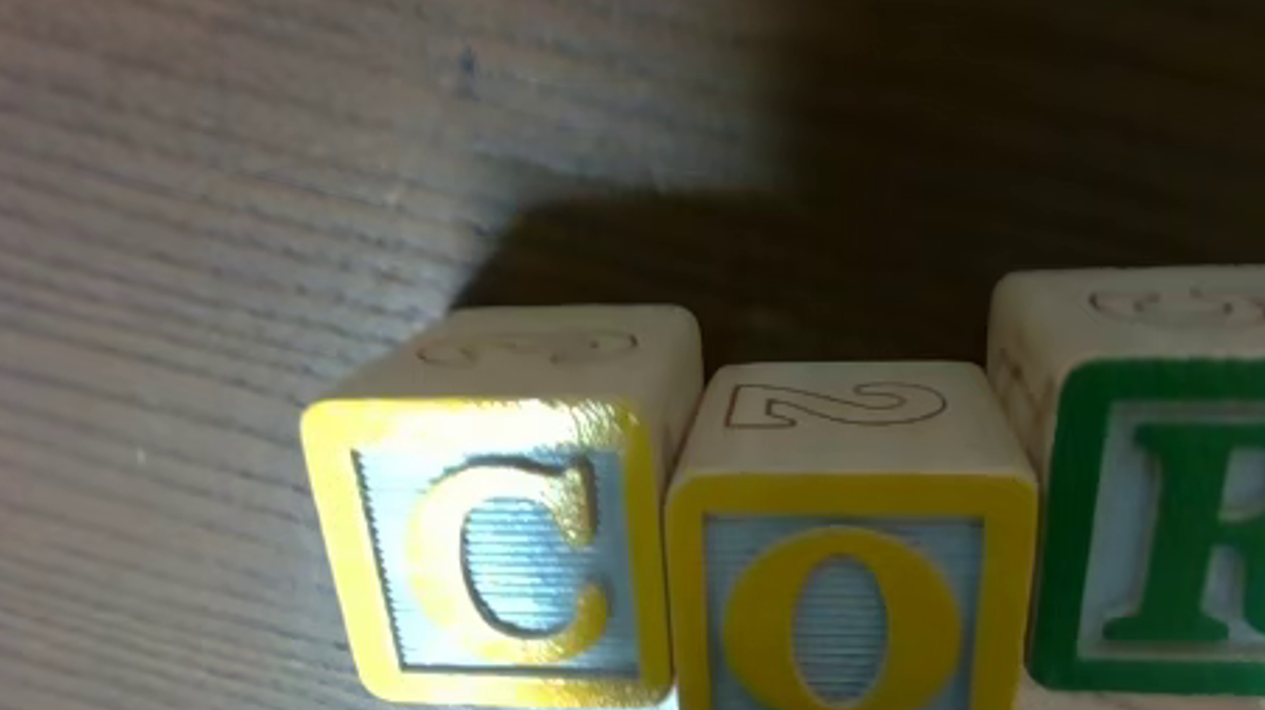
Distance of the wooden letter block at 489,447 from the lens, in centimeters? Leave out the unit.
7.3
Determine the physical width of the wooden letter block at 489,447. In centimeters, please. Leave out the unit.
2.9
